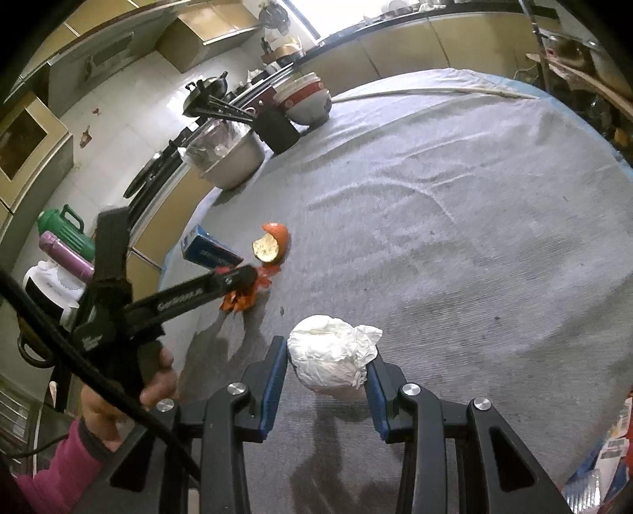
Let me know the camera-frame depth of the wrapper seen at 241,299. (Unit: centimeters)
Looks like 22.7cm.

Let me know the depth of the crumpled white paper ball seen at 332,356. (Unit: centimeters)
Looks like 9.8cm.

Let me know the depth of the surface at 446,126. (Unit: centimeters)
Looks like 23.4cm.

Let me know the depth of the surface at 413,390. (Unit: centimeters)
Looks like 7.5cm.

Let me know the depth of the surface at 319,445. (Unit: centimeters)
Looks like 13.7cm.

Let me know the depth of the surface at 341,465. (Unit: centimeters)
Looks like 12.2cm.

